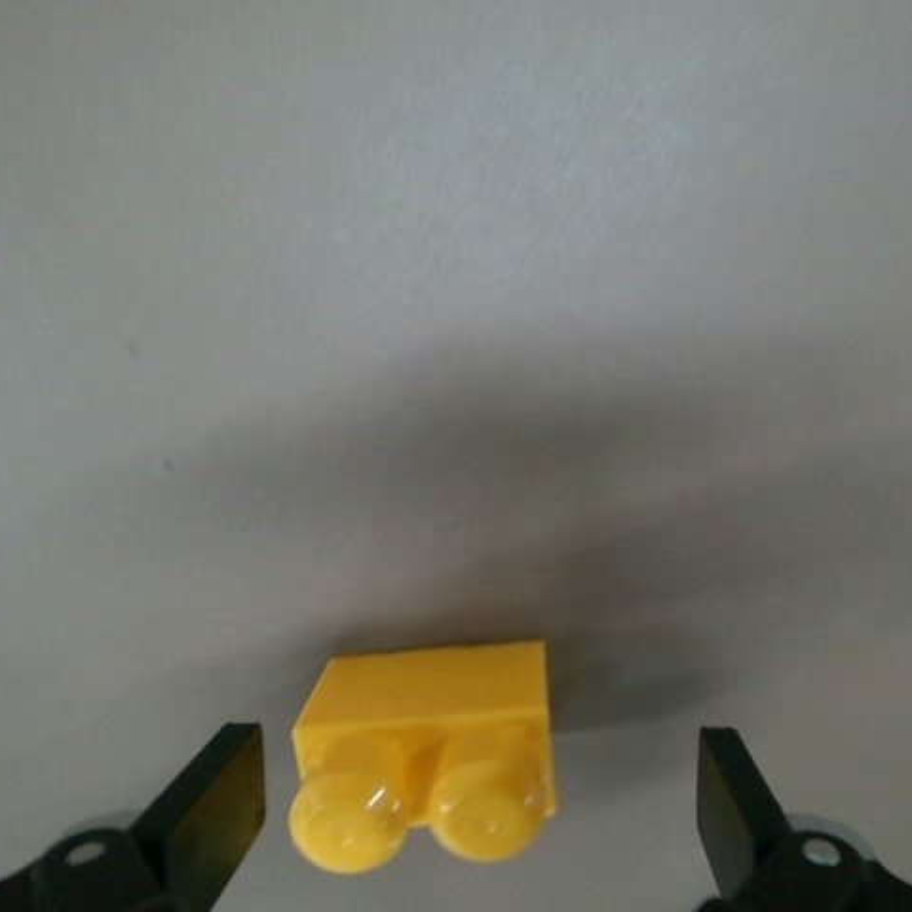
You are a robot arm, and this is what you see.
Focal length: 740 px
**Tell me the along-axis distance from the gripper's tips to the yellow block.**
1.2 centimeters.

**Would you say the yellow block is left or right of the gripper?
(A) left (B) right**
(A) left

